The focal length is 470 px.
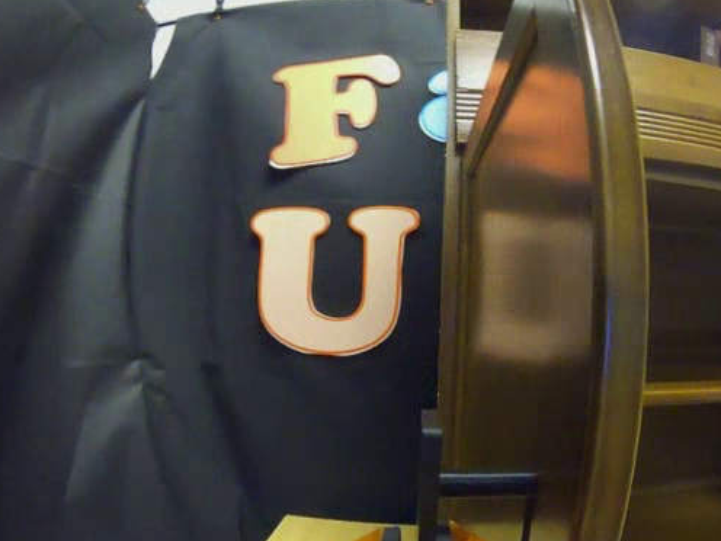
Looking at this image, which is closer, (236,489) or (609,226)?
(609,226)

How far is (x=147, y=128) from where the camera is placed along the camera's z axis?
0.977m

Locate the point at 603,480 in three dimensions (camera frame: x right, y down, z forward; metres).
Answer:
(0.066, 0.065, 0.103)

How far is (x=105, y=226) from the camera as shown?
88.6 centimetres

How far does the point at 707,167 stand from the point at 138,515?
1.142m

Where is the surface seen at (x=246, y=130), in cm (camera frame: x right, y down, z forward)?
(-26.5, -36.4, 99.9)

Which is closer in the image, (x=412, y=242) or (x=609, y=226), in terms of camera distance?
(x=609, y=226)

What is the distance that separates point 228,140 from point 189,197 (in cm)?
17.1

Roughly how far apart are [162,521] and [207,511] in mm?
114

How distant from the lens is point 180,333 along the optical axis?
942 millimetres

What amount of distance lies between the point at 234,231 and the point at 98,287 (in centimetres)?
32.6

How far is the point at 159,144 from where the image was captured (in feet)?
3.202

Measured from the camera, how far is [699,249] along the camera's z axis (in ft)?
2.032

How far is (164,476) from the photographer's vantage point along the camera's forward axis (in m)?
0.847

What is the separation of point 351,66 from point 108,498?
1170 mm

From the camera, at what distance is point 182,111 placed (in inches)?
39.39

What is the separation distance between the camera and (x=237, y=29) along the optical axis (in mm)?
1029

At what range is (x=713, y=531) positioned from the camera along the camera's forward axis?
0.428 meters

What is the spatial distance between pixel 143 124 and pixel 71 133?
208mm

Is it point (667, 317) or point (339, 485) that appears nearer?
point (667, 317)

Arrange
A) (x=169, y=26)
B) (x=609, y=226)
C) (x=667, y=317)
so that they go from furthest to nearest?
1. (x=169, y=26)
2. (x=667, y=317)
3. (x=609, y=226)

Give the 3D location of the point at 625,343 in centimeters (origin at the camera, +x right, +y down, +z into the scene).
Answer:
(7.2, 2.2, 11.0)

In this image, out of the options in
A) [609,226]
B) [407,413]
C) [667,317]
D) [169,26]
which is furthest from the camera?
[169,26]
